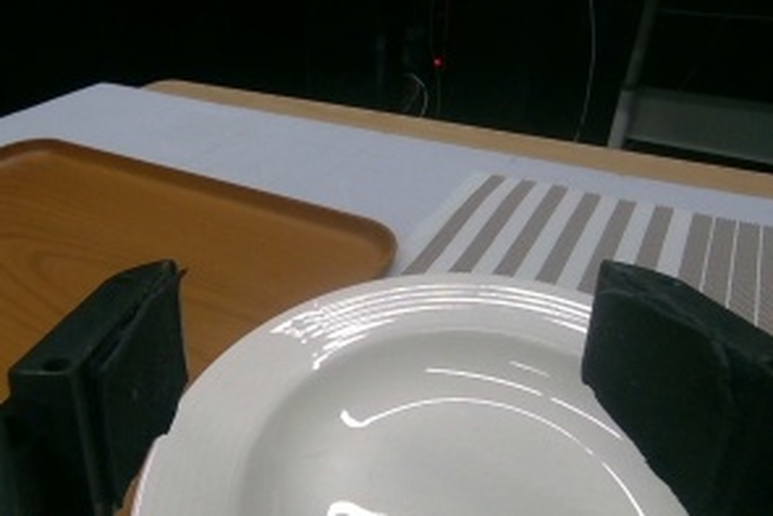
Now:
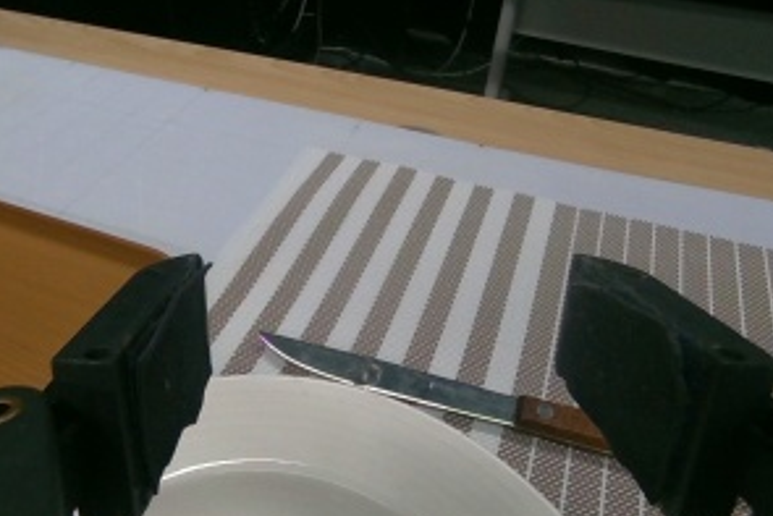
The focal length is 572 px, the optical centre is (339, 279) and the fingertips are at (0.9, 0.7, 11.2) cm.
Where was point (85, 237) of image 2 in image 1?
[322, 213]
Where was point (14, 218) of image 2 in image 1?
[267, 202]
